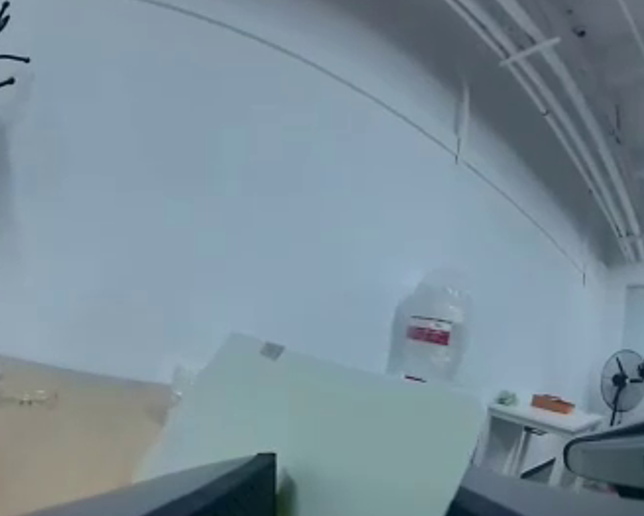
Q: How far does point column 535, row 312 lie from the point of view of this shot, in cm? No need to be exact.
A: 191
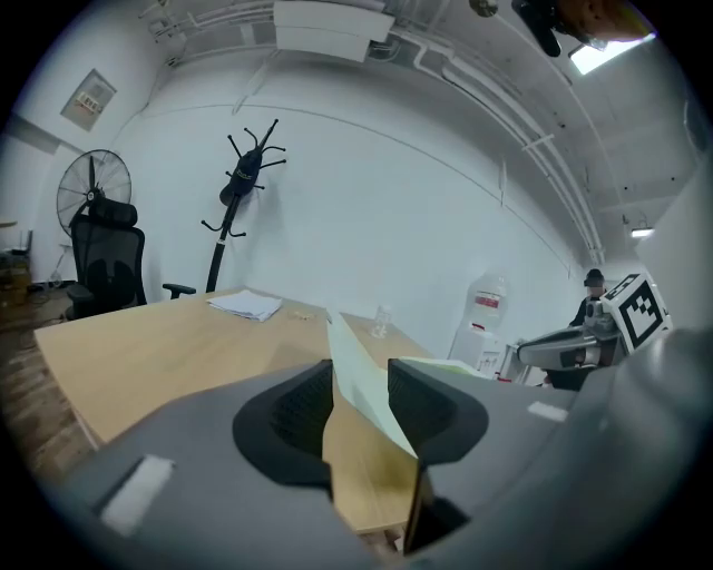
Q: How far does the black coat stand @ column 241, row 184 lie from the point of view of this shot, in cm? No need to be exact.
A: 68
